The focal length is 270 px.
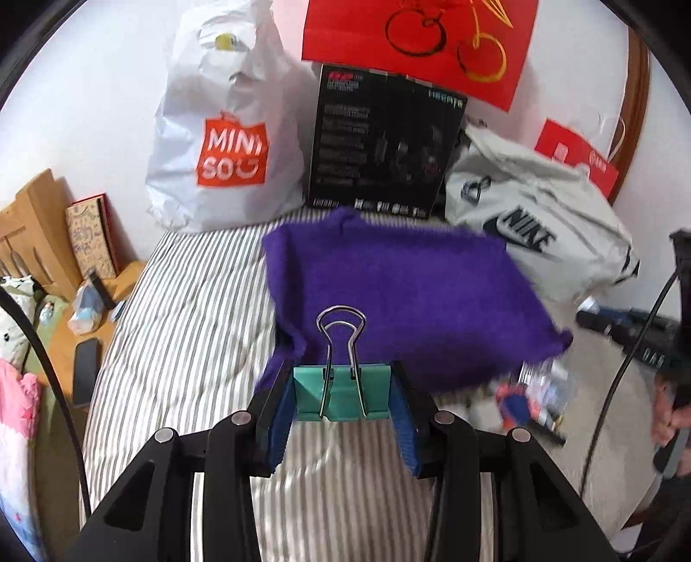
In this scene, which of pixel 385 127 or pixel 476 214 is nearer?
pixel 385 127

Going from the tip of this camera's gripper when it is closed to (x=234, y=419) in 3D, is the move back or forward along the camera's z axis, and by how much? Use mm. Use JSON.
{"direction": "back", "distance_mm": 58}

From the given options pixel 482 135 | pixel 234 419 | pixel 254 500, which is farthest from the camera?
pixel 482 135

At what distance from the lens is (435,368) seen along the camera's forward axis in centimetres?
24.5

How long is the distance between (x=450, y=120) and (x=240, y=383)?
1.381 feet

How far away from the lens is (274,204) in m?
0.349

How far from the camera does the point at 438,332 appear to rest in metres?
0.274

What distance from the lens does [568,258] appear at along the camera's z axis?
29.5 cm

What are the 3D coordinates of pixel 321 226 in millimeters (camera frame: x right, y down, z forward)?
(-25, -91, 320)

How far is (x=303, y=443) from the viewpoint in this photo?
0.625ft

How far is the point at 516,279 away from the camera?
1.060ft

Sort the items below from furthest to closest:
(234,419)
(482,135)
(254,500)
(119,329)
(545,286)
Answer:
1. (545,286)
2. (482,135)
3. (119,329)
4. (254,500)
5. (234,419)

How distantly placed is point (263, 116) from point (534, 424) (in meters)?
0.420

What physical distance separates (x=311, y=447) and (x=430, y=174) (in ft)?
1.305

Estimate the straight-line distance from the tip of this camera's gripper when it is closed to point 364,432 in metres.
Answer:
0.107

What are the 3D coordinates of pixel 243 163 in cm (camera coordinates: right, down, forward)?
(-11.3, -15.6, 25.9)

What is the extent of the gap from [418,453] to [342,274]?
260 millimetres

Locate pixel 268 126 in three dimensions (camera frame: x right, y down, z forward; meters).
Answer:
(-0.078, -0.185, 0.230)

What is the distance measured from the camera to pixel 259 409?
7.9 cm

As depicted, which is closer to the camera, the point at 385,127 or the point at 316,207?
the point at 385,127

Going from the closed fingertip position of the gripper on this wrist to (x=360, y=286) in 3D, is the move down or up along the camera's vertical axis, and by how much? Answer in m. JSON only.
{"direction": "up", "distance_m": 0.050}

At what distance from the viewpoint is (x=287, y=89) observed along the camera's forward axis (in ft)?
0.741

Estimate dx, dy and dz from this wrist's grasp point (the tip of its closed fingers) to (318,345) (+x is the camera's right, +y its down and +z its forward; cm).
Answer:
(-2.2, 0.8, 11.7)

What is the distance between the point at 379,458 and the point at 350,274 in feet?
0.670

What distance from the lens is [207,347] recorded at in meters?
0.235

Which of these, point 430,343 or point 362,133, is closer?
point 430,343

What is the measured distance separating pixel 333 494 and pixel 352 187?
39.0 cm
